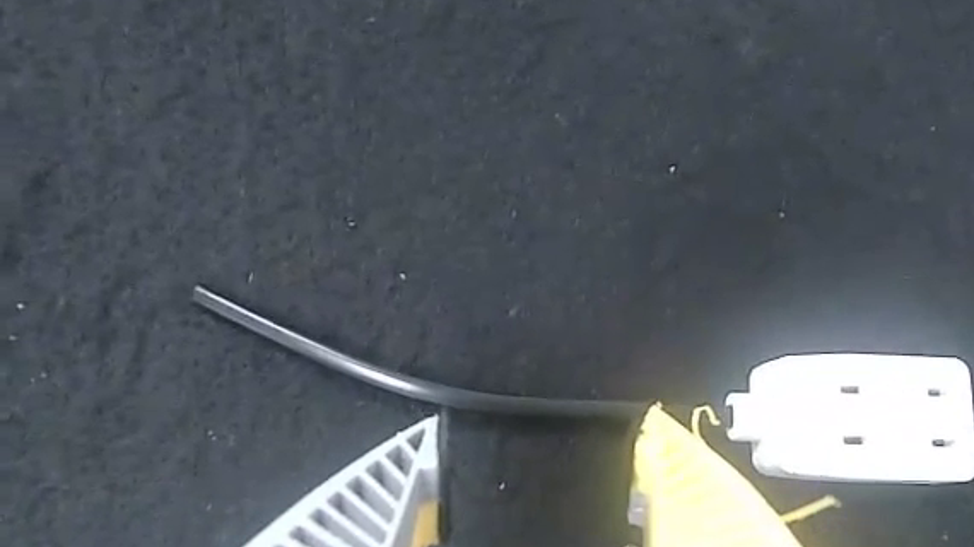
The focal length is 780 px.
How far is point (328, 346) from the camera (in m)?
0.185
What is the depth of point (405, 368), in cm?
18.6
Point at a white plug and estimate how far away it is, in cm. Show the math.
Position in the image: (885, 419)
Opposite edges: (852, 354), (852, 479)
Apparent size = 479 - 354 = 125 px
Actual size: about 2.9 cm
Depth = focal length * actual size / apparent size = 780 * 2.9 / 125 = 18.1 cm
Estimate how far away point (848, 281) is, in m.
0.208
